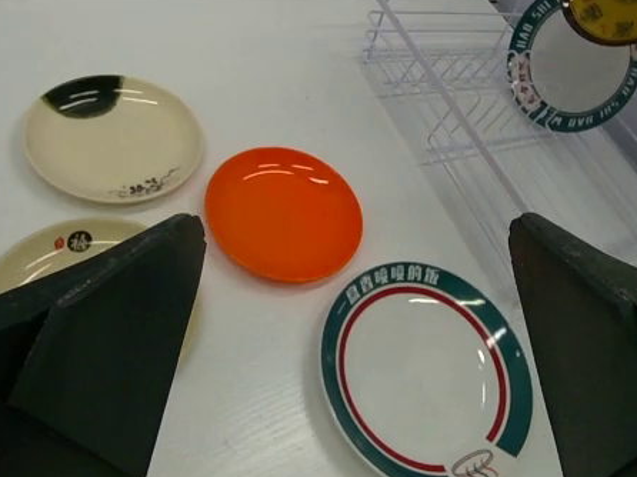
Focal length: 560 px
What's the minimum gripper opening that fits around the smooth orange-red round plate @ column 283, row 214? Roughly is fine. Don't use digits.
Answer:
fifteen centimetres
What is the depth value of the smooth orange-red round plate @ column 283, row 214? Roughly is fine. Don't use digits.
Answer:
fifty-three centimetres
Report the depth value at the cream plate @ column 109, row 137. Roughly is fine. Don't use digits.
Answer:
fifty-one centimetres
